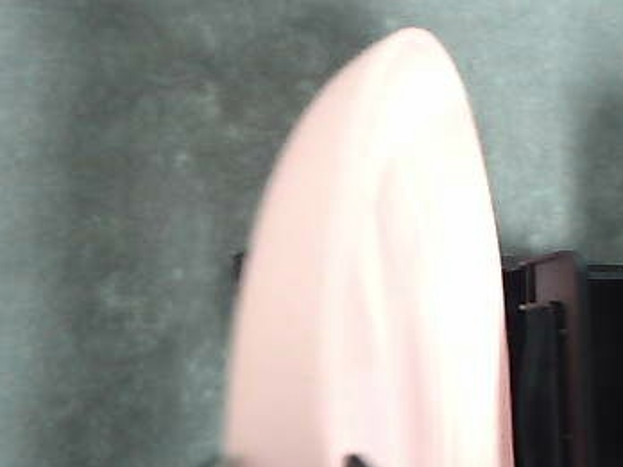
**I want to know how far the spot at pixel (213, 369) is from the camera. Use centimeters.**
27.9 centimeters

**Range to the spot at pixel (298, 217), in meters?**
0.109 meters

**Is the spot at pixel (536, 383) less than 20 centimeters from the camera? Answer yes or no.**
No

